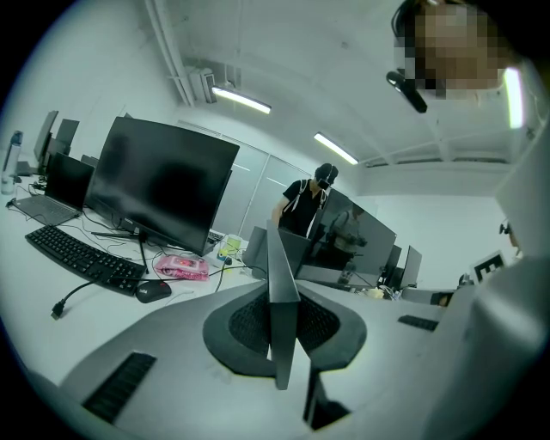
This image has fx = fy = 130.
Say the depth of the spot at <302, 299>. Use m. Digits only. 0.077
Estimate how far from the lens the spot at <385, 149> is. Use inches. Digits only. 97.2
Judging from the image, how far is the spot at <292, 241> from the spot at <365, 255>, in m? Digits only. 0.367
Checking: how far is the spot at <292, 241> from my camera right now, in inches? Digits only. 22.4
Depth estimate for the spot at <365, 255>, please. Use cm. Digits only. 54.0
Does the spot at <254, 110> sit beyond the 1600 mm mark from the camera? yes
